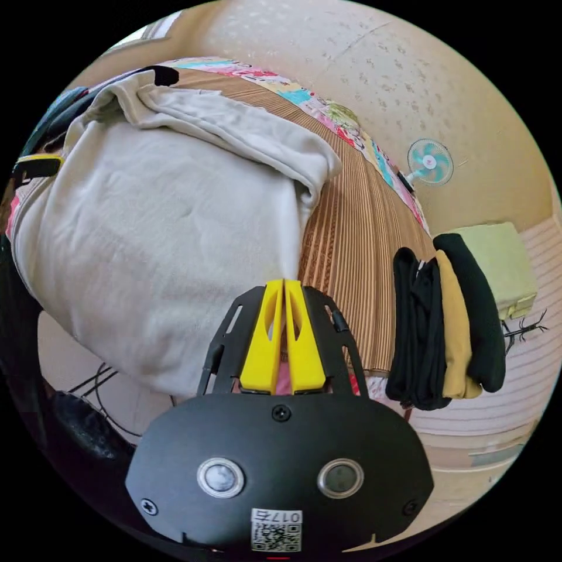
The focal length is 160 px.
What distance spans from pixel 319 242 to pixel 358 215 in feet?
0.709

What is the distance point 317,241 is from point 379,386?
0.347 m

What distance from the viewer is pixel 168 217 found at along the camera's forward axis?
17.3cm

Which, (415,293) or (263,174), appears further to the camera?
(415,293)

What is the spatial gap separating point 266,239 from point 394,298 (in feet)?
1.327

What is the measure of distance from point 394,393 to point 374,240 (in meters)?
0.407

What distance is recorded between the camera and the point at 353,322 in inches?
11.24

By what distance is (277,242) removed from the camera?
0.225m

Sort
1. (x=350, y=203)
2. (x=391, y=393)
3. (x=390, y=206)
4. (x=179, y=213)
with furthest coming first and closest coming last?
(x=390, y=206), (x=350, y=203), (x=391, y=393), (x=179, y=213)

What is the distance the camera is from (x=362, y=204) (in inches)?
17.44

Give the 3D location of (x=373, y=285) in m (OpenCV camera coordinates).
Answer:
(0.222, 0.001, 0.349)

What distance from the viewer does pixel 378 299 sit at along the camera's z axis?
350mm

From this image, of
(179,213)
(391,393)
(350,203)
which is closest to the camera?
(179,213)

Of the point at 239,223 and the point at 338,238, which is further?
the point at 338,238

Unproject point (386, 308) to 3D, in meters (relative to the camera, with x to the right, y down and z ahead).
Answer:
(0.275, 0.058, 0.363)

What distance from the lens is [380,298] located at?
35.5 centimetres

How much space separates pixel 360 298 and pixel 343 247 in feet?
0.369

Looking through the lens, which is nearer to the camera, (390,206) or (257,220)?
(257,220)

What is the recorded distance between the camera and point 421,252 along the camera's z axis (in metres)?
0.673

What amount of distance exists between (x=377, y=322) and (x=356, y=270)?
0.128m

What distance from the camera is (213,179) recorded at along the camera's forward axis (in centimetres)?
21.2

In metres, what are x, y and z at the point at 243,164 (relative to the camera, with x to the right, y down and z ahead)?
(-0.062, -0.216, 0.242)

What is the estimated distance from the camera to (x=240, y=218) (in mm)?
215
